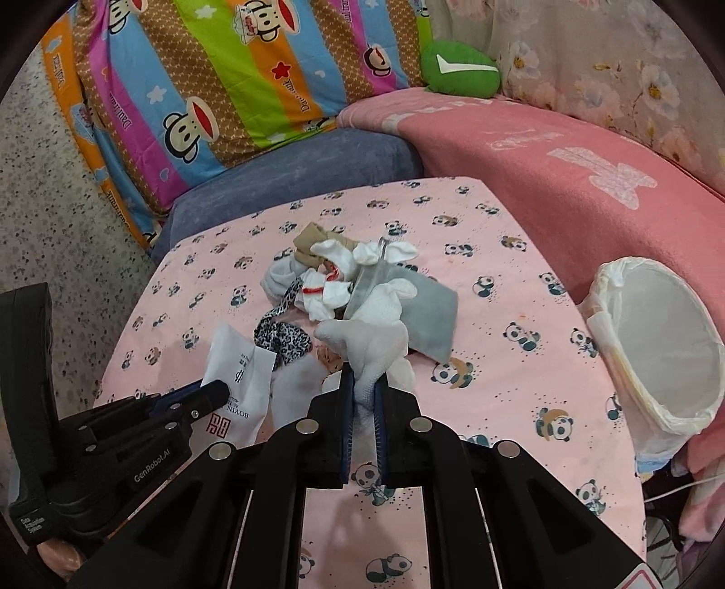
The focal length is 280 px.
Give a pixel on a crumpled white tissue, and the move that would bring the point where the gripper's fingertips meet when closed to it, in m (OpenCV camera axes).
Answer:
[372, 344], offset (0.002, -0.021, -0.015)

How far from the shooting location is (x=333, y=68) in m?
0.722

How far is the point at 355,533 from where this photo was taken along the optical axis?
151 mm

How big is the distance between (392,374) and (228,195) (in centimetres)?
68.1

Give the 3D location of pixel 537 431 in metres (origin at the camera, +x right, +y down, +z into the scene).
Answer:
(0.134, 0.097, 0.172)

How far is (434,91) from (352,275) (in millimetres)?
1152

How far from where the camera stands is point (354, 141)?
736 millimetres

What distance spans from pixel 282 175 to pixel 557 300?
671 mm

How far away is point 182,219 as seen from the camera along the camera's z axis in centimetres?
60.8

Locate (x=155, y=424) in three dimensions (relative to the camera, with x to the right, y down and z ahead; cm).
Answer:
(-10.1, 5.7, 9.8)

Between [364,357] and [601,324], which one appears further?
[601,324]

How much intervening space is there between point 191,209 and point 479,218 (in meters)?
0.693

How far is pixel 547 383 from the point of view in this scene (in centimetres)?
19.3

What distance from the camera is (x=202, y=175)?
0.755 meters

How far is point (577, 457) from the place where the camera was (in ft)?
0.477

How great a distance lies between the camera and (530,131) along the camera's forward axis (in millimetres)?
499

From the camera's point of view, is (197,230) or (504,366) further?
(197,230)

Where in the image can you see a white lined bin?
[656,349]

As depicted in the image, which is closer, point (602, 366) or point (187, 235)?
point (602, 366)
